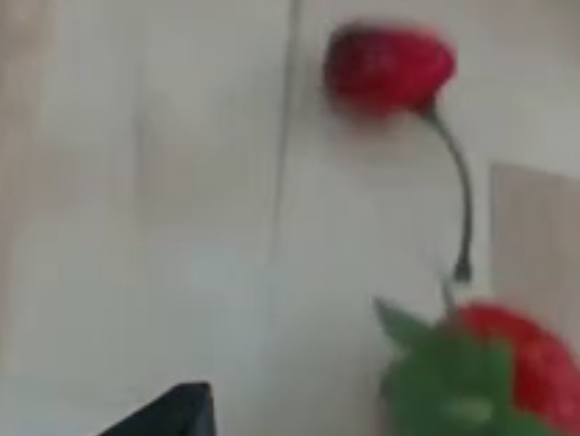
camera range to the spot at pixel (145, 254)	157mm
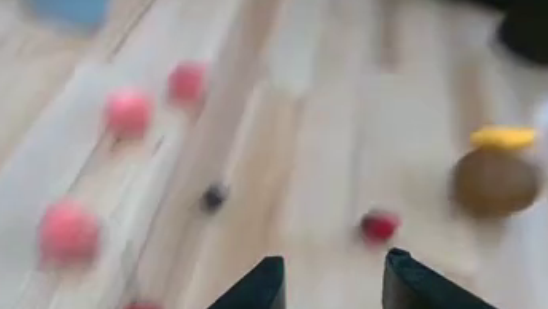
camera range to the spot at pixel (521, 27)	571mm
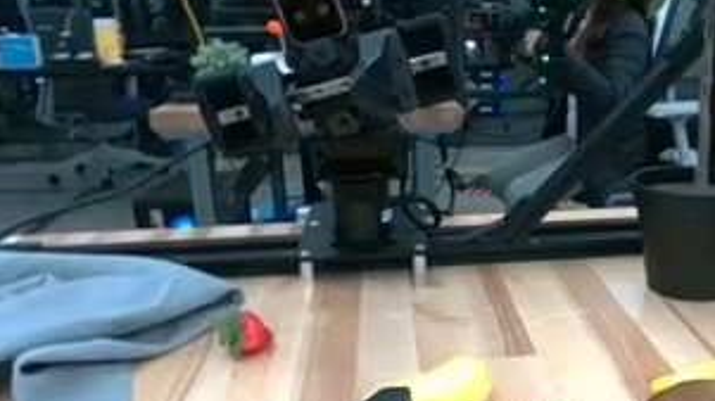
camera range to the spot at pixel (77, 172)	4889mm
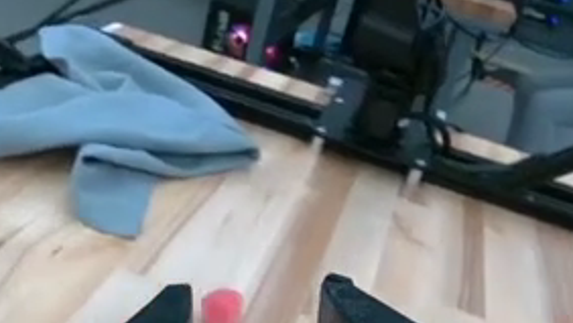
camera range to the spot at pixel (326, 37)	3311mm
